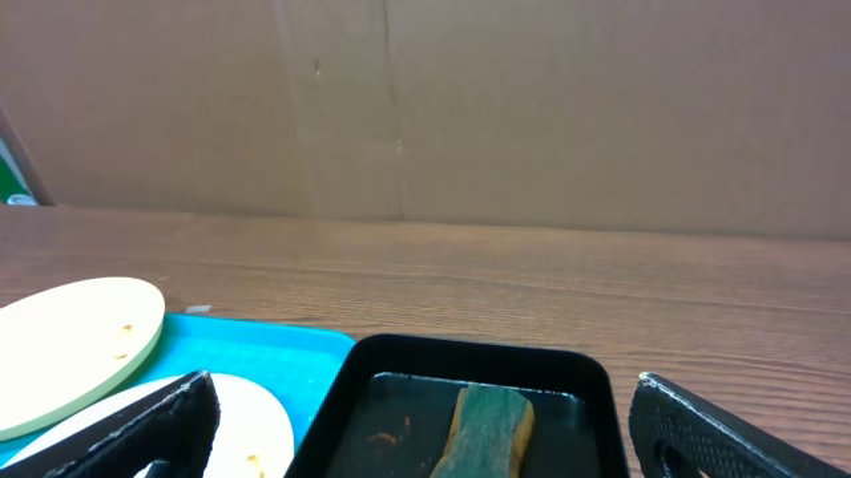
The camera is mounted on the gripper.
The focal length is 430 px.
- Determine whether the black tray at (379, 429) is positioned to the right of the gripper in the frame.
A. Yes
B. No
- B
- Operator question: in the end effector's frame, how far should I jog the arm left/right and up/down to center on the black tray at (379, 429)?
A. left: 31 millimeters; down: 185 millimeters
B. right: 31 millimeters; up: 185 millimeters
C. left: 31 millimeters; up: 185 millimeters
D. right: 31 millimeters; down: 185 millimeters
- A
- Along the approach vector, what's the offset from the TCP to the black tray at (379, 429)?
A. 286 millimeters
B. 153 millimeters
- B
